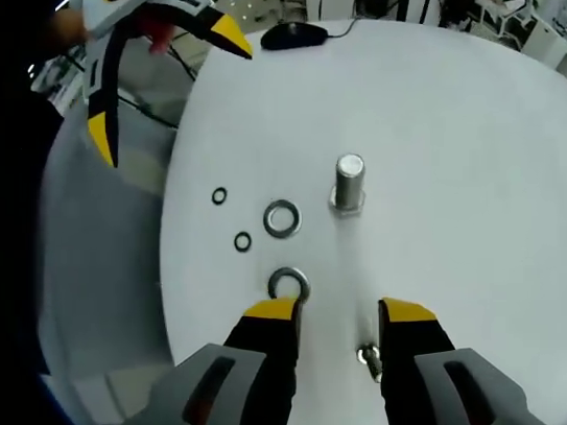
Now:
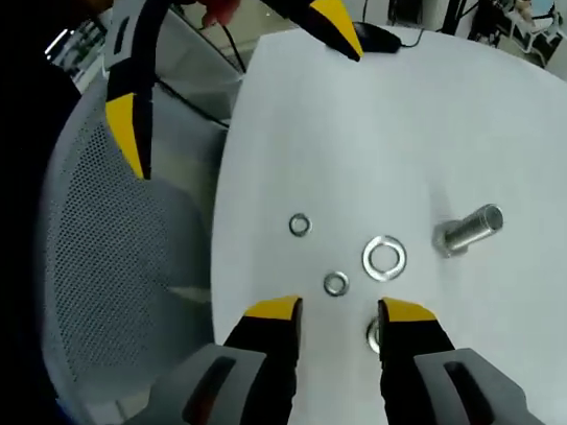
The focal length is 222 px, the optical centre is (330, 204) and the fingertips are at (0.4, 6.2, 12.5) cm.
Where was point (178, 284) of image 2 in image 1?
[140, 260]
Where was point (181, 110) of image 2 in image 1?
[138, 119]
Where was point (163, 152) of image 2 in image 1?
[124, 154]
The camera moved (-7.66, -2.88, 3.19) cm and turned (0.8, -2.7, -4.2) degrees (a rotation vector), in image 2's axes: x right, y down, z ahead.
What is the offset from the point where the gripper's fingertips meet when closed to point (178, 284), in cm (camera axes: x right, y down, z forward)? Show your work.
Match in image 1: (140, 260)
Lens distortion: too large to triangulate
Estimated depth ≈ 15.5 cm
Right of the camera ≈ -13.7 cm
Down from the camera ≈ 7.2 cm
From the fingertips = (right, down, depth) − fingertips = (-13.7, 7.2, 15.5) − (0.4, 6.2, 12.5) = (-14.1, 1.0, 3.0) cm
Would closing now pinch that exact spot? no
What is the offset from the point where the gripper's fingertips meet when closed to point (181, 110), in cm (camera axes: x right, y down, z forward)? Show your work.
Match in image 1: (138, 119)
Lens distortion: too large to triangulate
Estimated depth ≈ 17.5 cm
Right of the camera ≈ -15.4 cm
Down from the camera ≈ -9.7 cm
From the fingertips = (right, down, depth) − fingertips = (-15.4, -9.7, 17.5) − (0.4, 6.2, 12.5) = (-15.8, -15.9, 5.0) cm
Would closing now pinch that exact spot? no
